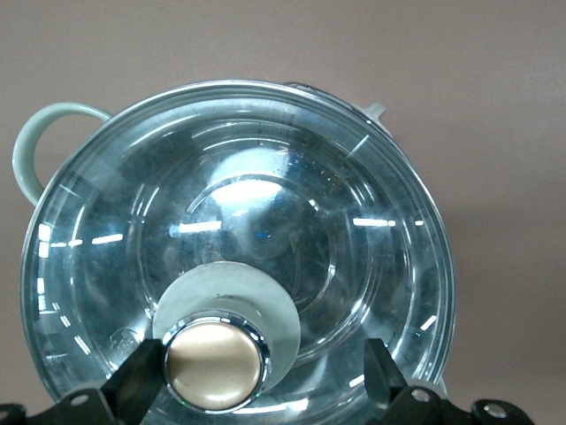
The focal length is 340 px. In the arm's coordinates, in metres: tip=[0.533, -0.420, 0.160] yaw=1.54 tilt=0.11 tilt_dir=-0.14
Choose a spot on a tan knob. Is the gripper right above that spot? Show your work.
Tan knob: pixel (214, 363)
Going straight down, the gripper lands at: (264, 346)
Offset right in the picture ≈ -0.016 m
Offset up in the picture ≈ 0.011 m (measured parallel to the ground, though from here the point appears below the landing spot)
Picture right, in the arm's axes = (cos(yaw), sin(yaw)) = (cos(1.54), sin(1.54)) = (0.031, 1.000)
Picture up, in the arm's axes = (-sin(yaw), cos(yaw)) = (-1.000, 0.031)
Move = offset right * picture right + offset up * picture up = -0.016 * (0.031, 1.000) + 0.011 * (-1.000, 0.031) = (-0.011, -0.016) m
New position = tip + move = (0.533, -0.420) + (-0.011, -0.016) = (0.522, -0.436) m
Length of the move = sqrt((-0.011)^2 + (-0.016)^2) = 0.019 m
Lined up (within 0.02 m)? 0.019 < 0.02, so yes
